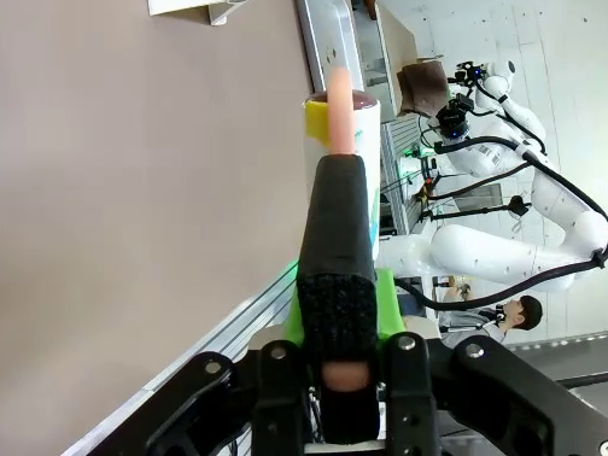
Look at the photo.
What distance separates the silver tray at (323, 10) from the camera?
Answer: 95.9 centimeters or so.
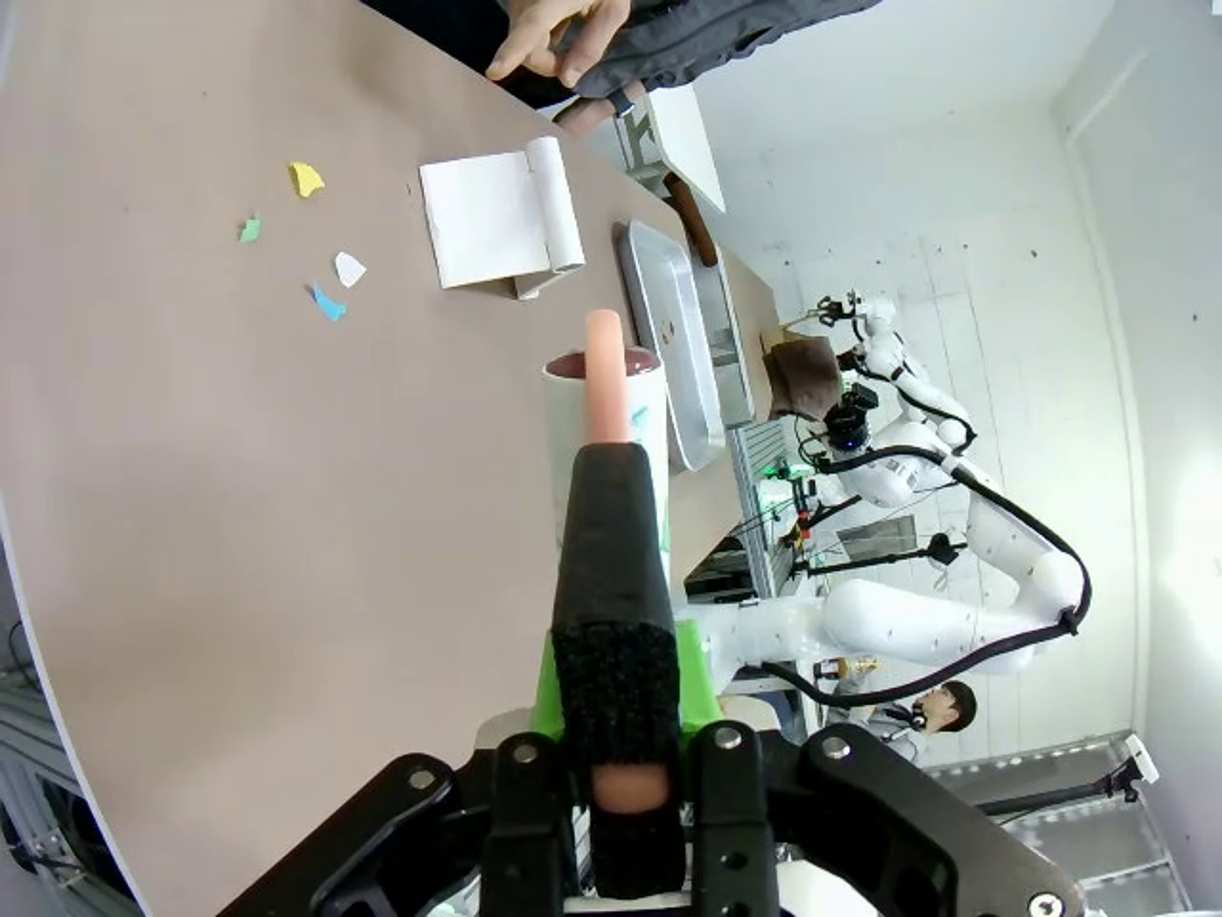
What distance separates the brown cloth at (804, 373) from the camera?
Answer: 107.8 centimeters or so.
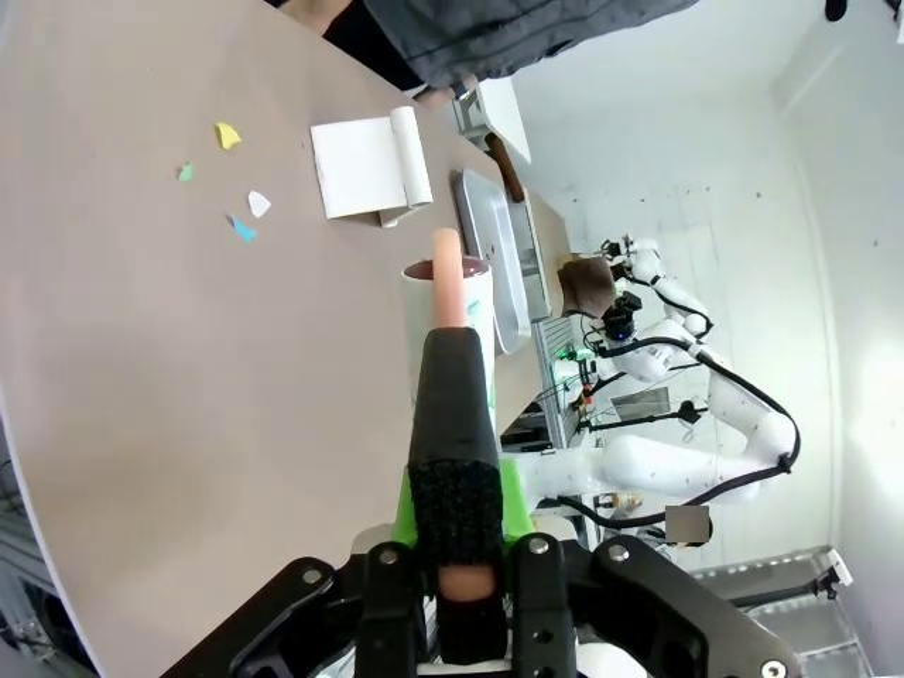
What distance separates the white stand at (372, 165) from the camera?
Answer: 50.1 centimeters or so.
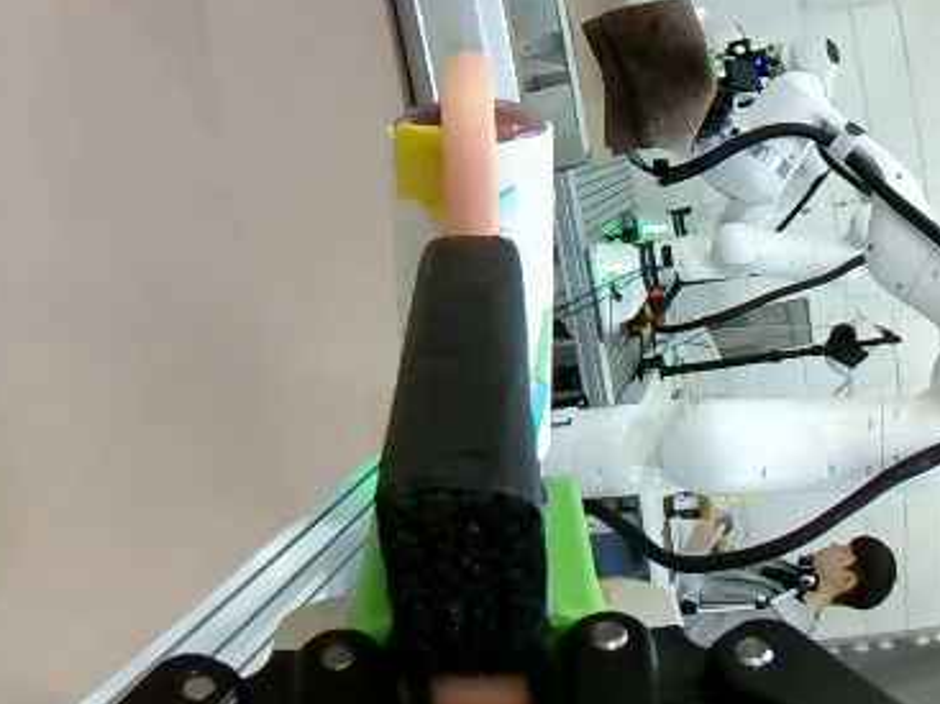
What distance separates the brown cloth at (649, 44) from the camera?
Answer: 84.9 centimeters or so.
